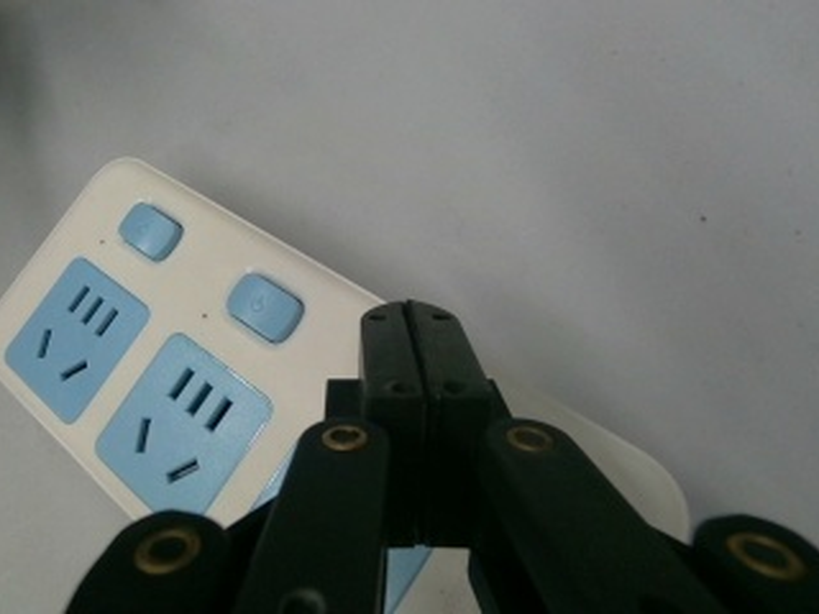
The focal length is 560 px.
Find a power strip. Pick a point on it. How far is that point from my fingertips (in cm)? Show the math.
Where the fingertips would meet: pixel (391, 339), depth ≈ 11.2 cm
Power strip: pixel (170, 338), depth ≈ 13.3 cm
Forward = object depth − fingertip depth = 13.3 − 11.2 = 2.1 cm
Right of the fingertips ≈ -5.1 cm
Down from the fingertips ≈ 0.1 cm
Total distance = √(forward² + right² + down²) = √(2.1² + (-5.1)² + 0.1²) = 5.5 cm
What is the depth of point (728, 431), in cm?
11.8
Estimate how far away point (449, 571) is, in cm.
8.8
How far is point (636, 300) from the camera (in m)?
0.132
